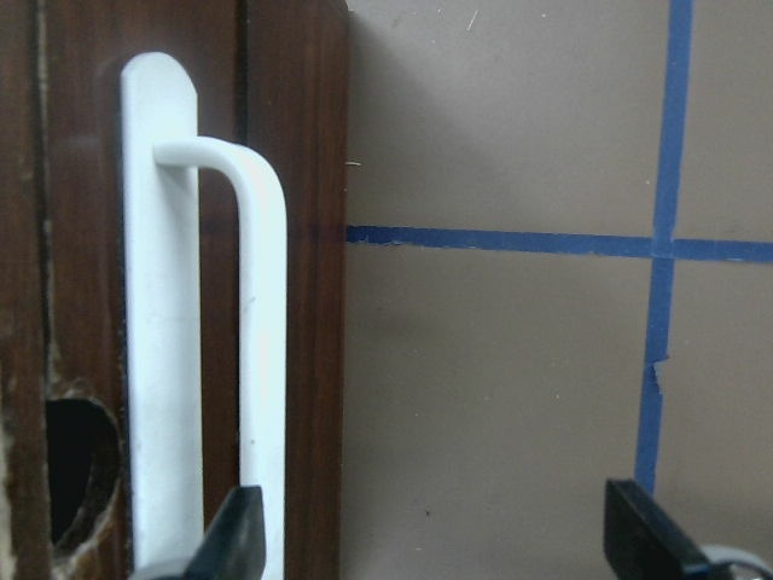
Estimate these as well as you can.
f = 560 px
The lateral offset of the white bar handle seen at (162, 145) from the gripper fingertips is 7 cm to the left.
